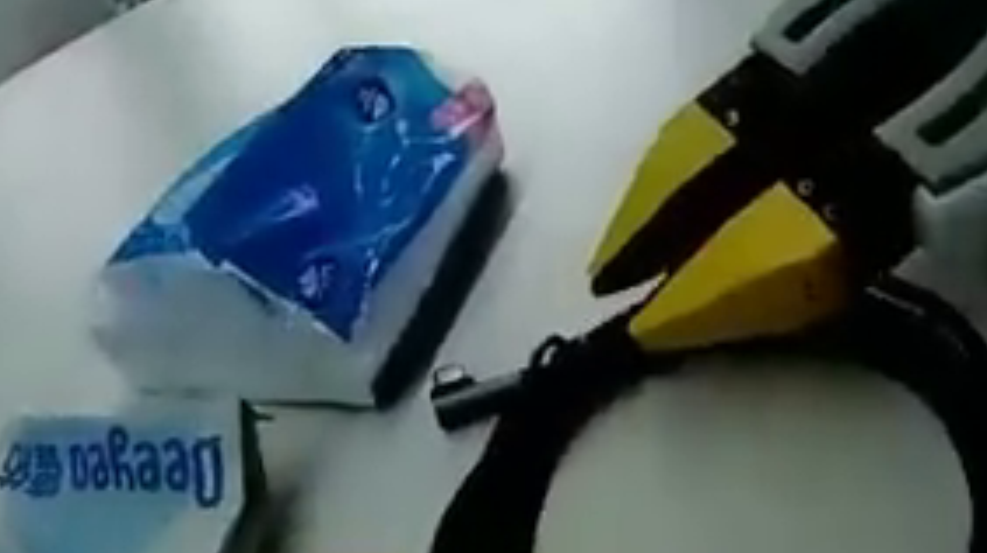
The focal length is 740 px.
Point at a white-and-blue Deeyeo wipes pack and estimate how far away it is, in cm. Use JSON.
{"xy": [274, 278], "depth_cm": 19.1}
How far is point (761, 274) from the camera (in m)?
0.137
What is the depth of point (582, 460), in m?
0.161
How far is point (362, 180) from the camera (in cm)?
23.3
